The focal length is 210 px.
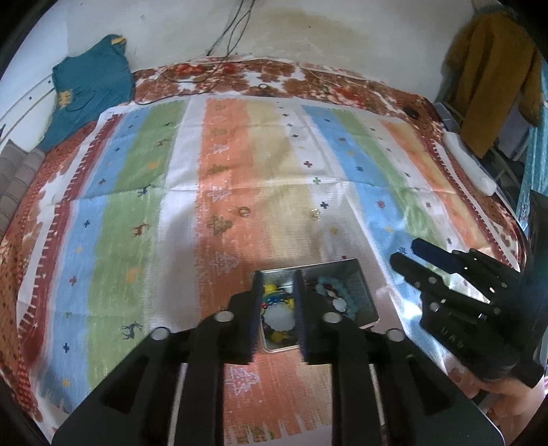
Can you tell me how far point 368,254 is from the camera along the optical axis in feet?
1.09

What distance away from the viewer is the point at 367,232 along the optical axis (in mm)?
369

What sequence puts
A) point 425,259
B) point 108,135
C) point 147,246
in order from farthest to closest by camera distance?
1. point 108,135
2. point 147,246
3. point 425,259

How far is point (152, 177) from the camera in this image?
13.89 inches

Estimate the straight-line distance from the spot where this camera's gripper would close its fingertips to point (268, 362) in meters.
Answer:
0.16

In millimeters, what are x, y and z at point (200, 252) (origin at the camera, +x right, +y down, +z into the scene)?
(-112, 38, 292)

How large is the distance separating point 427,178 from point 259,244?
1.925 ft

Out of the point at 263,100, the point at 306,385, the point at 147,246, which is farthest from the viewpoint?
the point at 263,100

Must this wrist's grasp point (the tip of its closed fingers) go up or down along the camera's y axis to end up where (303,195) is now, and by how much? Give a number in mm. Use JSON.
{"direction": "up", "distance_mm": 93}

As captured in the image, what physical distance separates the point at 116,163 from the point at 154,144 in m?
0.10

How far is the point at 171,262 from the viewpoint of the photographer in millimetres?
273

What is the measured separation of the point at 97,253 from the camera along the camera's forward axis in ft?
0.82

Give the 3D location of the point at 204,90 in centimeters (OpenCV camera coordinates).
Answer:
(-25.7, -48.2, 60.1)

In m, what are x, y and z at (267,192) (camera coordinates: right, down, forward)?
(-0.019, -0.061, 0.382)

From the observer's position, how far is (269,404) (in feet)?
0.60

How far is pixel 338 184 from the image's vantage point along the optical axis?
1.365 feet

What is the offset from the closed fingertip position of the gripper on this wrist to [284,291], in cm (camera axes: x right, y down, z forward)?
(1.0, 5.5, 15.0)

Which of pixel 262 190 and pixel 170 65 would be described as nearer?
pixel 262 190

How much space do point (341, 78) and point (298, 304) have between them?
1.04 metres

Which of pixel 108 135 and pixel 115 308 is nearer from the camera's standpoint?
pixel 115 308

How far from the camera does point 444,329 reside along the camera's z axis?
83 mm

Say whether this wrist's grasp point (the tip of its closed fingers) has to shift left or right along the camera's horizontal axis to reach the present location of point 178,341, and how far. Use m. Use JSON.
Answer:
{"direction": "left", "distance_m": 0.037}

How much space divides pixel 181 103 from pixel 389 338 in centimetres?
71.2

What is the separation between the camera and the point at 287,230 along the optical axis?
1.136 ft

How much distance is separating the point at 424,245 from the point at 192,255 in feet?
0.96

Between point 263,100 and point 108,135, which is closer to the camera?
point 108,135
